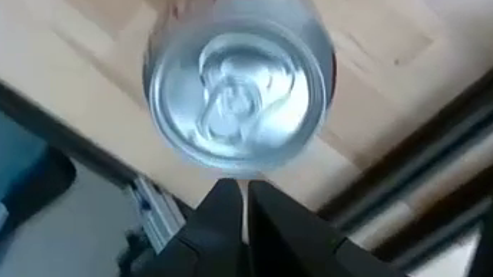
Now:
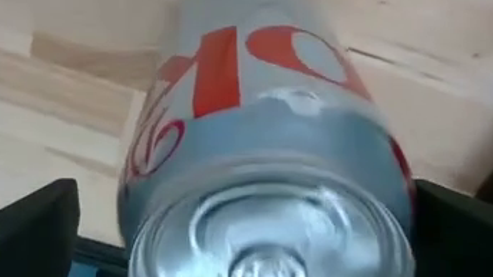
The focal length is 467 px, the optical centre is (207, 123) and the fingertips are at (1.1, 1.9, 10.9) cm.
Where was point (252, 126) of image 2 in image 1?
[260, 2]
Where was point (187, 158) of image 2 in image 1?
[214, 10]
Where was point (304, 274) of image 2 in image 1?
[258, 110]
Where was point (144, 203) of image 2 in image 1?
[174, 32]
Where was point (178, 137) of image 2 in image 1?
out of view
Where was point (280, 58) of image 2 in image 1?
out of view
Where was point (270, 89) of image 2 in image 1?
out of view
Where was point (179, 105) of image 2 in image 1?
out of view
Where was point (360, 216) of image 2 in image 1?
[304, 79]
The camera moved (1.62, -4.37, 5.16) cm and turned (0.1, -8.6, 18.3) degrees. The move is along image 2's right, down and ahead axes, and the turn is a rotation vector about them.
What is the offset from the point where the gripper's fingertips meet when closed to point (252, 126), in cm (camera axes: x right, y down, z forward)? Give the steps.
Match in image 1: (260, 2)
Lens distortion: small
With the camera's turn undone = (260, 2) rotated by (-0.1, 8.6, -18.3) degrees = (289, -22)
Disparity in y = -22 − 126 = -148 px
Pixels from centre = -22 − 123 = -145 px
Depth = (focal length × move down − pixels from centre × move ahead) ÷ disparity = (467 × (-4.37) − (-145) × 5.16) ÷ (-148) = (-2040.79 − (-748.2)) ÷ (-148) = -1292.59 ÷ (-148) = 8.7 cm
Right of the camera = (x − centre x) × depth ÷ focal length = (252 − 207) × 8.7 ÷ 467 = 0.8 cm
Down from the camera = (y − centre y) × depth ÷ focal length = (126 − 123) × 8.7 ÷ 467 = 0.1 cm
Offset = (right, down, depth) − fingertips = (0.8, 0.1, 8.7) − (1.1, 1.9, 10.9) = (-0.3, -1.8, -2.2) cm
If I closed now, would that point be between the fingertips? no
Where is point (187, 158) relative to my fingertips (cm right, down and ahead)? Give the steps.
Match in image 1: (214, 10)
Lens distortion: small
With the camera's turn undone = (214, 10) rotated by (-0.1, 8.6, -18.3) degrees = (247, 2)
Disparity in y = 2 − 158 = -156 px
Pixels from centre = 2 − 123 = -121 px
Depth = (focal length × move down − pixels from centre × move ahead) ÷ disparity = (467 × (-4.37) − (-121) × 5.16) ÷ (-156) = (-2040.79 − (-624.36)) ÷ (-156) = -1416.43 ÷ (-156) = 9.1 cm
Right of the camera = (x − centre x) × depth ÷ focal length = (187 − 207) × 9.1 ÷ 467 = -0.4 cm
Down from the camera = (y − centre y) × depth ÷ focal length = (158 − 123) × 9.1 ÷ 467 = 0.7 cm
Offset = (right, down, depth) − fingertips = (-0.4, 0.7, 9.1) − (1.1, 1.9, 10.9) = (-1.5, -1.2, -1.8) cm
If I closed now, would that point be between the fingertips? maybe
